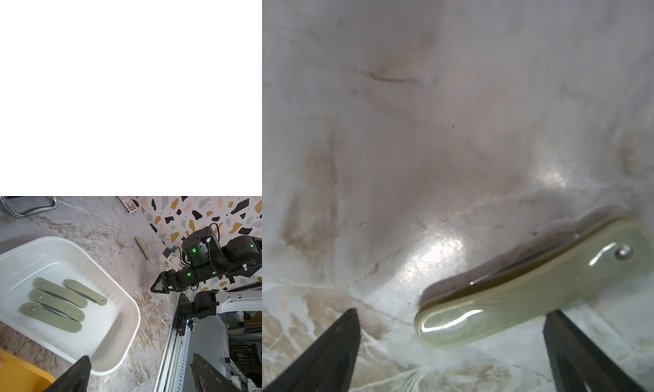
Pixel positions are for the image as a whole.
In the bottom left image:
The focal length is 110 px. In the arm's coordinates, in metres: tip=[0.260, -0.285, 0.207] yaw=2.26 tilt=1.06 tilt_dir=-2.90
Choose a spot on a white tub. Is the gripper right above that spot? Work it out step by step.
White tub: at (122, 314)
Going straight down, the gripper lands at: (86, 355)
Error right in the image ≈ 0.072 m
Error up in the image ≈ 0.094 m
Image right, in the arm's axes = (cos(yaw), sin(yaw)) = (cos(2.26), sin(2.26)) = (-0.636, 0.772)
Image up, in the arm's axes = (-sin(yaw), cos(yaw)) = (-0.772, -0.636)
Move = error right × image right + error up × image up = 0.072 × (-0.636, 0.772) + 0.094 × (-0.772, -0.636) = (-0.118, -0.004) m
Target = tip + move = (0.260, -0.285) + (-0.118, -0.004) = (0.142, -0.289) m
Length of the move = √((-0.118)² + (-0.004)²) = 0.118 m
Lined up (within 0.02 m)? 0.118 ≥ 0.02, so no
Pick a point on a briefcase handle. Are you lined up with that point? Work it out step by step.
Briefcase handle: at (28, 208)
Going straight down, the gripper lands at: (86, 355)
Error right in the image ≈ -0.175 m
Error up in the image ≈ 0.278 m
Image right, in the arm's axes = (cos(yaw), sin(yaw)) = (cos(2.26), sin(2.26)) = (-0.636, 0.772)
Image up, in the arm's axes = (-sin(yaw), cos(yaw)) = (-0.772, -0.636)
Move = error right × image right + error up × image up = -0.175 × (-0.636, 0.772) + 0.278 × (-0.772, -0.636) = (-0.103, -0.312) m
Target = tip + move = (0.260, -0.285) + (-0.103, -0.312) = (0.157, -0.597) m
Length of the move = √((-0.103)² + (-0.312)²) = 0.329 m
Lined up (within 0.02 m)? 0.329 ≥ 0.02, so no
